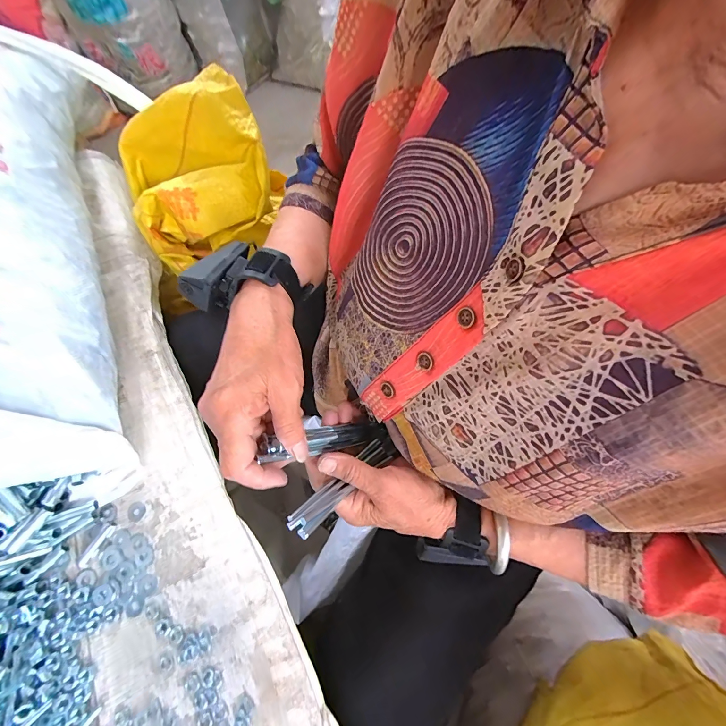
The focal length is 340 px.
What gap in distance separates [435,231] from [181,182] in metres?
0.372

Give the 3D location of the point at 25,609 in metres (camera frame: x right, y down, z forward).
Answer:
(-0.324, 0.237, 0.326)

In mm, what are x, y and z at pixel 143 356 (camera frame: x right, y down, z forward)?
(-269, -8, 416)

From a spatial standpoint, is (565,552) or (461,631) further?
(461,631)

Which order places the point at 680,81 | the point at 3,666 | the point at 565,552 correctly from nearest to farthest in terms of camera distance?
the point at 680,81, the point at 565,552, the point at 3,666

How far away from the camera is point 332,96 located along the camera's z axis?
10.22 inches

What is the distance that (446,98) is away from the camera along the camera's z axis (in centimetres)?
17.1

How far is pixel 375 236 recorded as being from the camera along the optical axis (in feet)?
0.749

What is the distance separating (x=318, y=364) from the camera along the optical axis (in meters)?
0.428

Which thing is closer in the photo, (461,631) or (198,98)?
(461,631)

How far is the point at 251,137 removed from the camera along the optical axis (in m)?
0.404

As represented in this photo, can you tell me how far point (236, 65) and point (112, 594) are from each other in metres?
1.750

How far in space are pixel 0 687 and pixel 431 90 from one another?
1.865 ft

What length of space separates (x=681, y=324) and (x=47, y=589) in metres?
0.543

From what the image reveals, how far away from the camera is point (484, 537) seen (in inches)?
10.99

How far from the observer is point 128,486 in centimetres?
37.4

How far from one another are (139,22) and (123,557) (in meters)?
1.555

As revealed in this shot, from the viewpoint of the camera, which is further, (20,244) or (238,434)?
(20,244)

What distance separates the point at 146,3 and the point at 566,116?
62.86 inches

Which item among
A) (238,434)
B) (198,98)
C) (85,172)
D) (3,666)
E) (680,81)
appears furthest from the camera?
(85,172)

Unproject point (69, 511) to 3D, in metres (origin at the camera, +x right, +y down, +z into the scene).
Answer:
(-0.299, 0.152, 0.346)

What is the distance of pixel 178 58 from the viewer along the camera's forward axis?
4.043 feet

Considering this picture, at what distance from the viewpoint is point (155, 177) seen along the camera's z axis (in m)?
0.487
